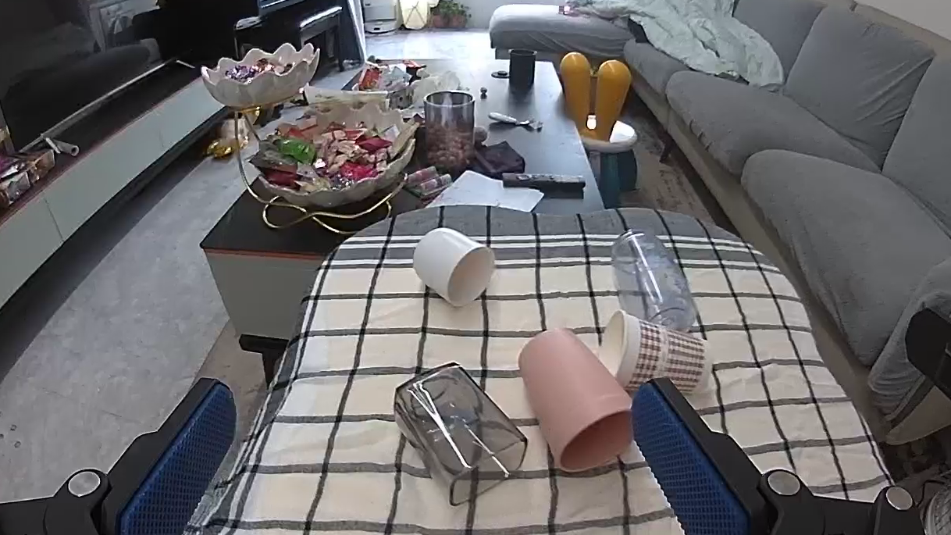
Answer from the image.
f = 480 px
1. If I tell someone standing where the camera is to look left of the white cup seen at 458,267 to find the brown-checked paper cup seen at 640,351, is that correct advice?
no
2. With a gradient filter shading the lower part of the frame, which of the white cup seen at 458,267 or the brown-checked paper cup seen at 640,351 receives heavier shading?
the brown-checked paper cup
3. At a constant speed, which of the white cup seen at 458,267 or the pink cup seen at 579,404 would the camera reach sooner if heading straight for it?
the pink cup
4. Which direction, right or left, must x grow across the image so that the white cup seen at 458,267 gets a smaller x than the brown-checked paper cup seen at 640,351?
right
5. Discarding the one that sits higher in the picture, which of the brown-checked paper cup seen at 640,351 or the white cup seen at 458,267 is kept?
the brown-checked paper cup
